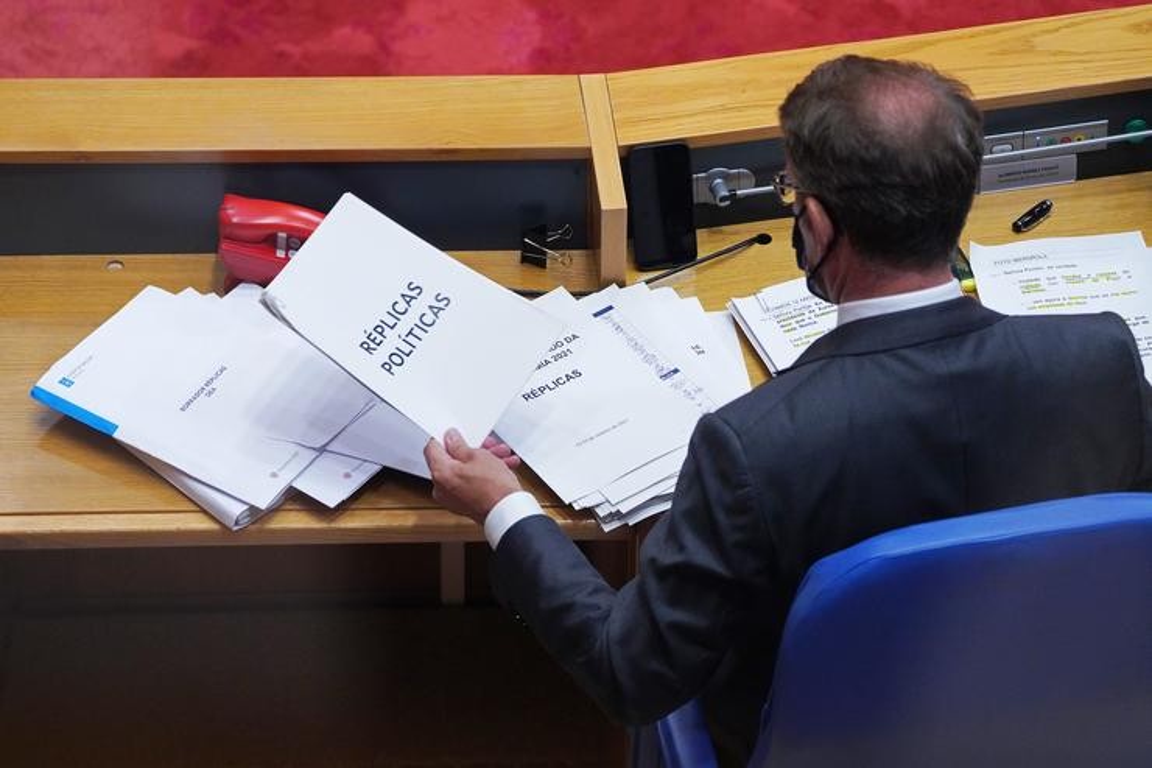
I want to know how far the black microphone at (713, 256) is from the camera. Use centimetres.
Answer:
It's roughly 272.6 centimetres from the lens.
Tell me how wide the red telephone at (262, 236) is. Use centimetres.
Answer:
About 13.6 centimetres across.
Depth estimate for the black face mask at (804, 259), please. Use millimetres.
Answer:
I'd estimate 2131 millimetres.
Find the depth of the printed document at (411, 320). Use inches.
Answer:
91.2 inches, roughly.
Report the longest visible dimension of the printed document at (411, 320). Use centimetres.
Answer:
I'd put the printed document at (411, 320) at 28.6 centimetres.
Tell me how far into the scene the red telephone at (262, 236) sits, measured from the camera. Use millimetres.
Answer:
2598 millimetres.
